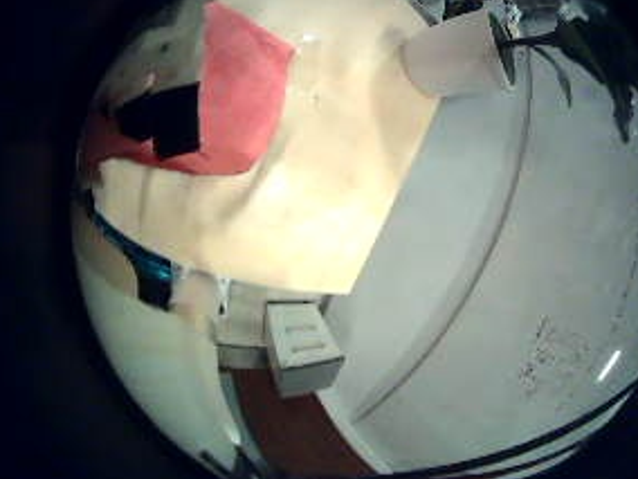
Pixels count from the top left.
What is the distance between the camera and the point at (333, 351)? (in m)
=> 0.979 m
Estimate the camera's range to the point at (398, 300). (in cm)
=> 79.3 cm
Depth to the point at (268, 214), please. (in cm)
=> 29.6 cm
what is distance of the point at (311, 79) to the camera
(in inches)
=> 8.2 in
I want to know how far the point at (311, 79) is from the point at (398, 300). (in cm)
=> 92.9 cm
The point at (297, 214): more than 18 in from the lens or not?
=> no
